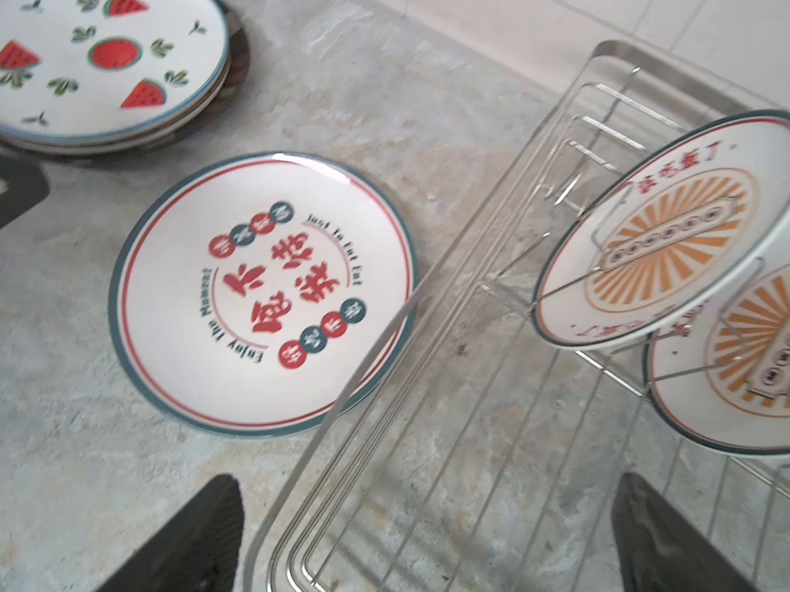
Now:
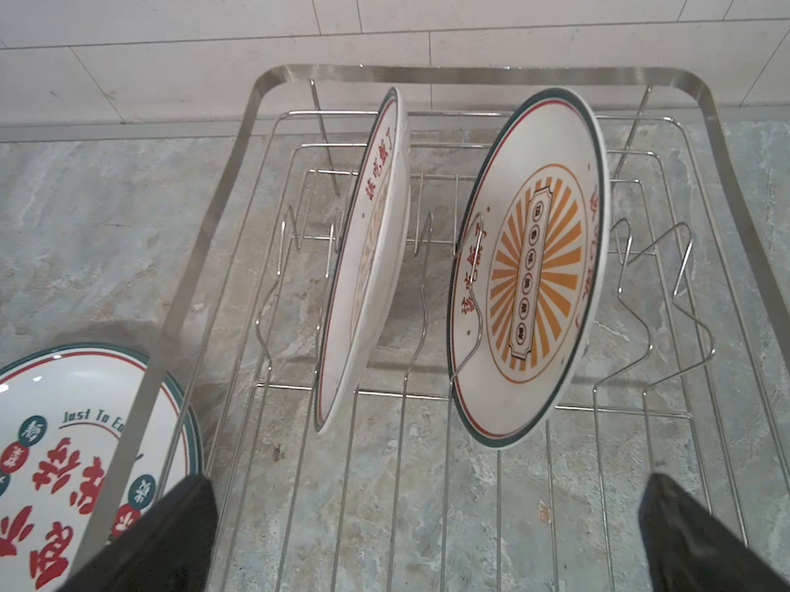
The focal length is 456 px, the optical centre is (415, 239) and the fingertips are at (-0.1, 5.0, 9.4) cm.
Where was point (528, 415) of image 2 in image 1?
[770, 443]
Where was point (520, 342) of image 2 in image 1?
[767, 383]
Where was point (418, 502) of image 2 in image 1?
[569, 463]
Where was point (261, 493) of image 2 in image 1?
[438, 371]
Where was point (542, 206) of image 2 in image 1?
out of view
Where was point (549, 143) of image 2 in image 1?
out of view
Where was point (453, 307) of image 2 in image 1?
[661, 325]
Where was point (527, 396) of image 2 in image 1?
[771, 428]
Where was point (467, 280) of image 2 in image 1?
[685, 309]
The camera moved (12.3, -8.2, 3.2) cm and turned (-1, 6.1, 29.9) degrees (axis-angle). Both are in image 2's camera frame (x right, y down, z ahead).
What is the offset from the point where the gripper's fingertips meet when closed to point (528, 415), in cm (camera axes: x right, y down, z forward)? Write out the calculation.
Match in image 1: (770, 443)
Lens distortion: small
With the camera's turn undone = (770, 443) rotated by (1, -6.1, -29.9) degrees = (744, 243)
Parallax in x = 744 - 528 = 216 px
Pixels from centre = 744 - 415 = 329 px
Depth = (focal length * move right - pixels from centre * move ahead) / parallax = (456 * 12.3 - 329 * 3.2) / 216 = (5608.8 - 1052.8) / 216 = 4556 / 216 = 21.1 cm
Right of the camera ~ 5.3 cm
Down from the camera ~ 7.6 cm
Offset = (right, down, depth) - fingertips = (5.3, 7.6, 21.1) - (-0.1, 5.0, 9.4) = (5.4, 2.6, 11.7) cm
Between the fingers? no
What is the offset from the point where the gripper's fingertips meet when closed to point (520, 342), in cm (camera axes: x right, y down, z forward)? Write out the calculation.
Match in image 1: (767, 383)
Lens distortion: small
With the camera's turn undone = (767, 383) rotated by (1, -6.1, -29.9) degrees = (716, 197)
Parallax in x = 716 - 520 = 196 px
Pixels from centre = 716 - 415 = 301 px
Depth = (focal length * move right - pixels from centre * move ahead) / parallax = (456 * 12.3 - 301 * 3.2) / 196 = (5608.8 - 963.2) / 196 = 4645.6 / 196 = 23.7 cm
Right of the camera ~ 5.5 cm
Down from the camera ~ 5.0 cm
Offset = (right, down, depth) - fingertips = (5.5, 5.0, 23.7) - (-0.1, 5.0, 9.4) = (5.6, 0.0, 14.3) cm
Between the fingers? no
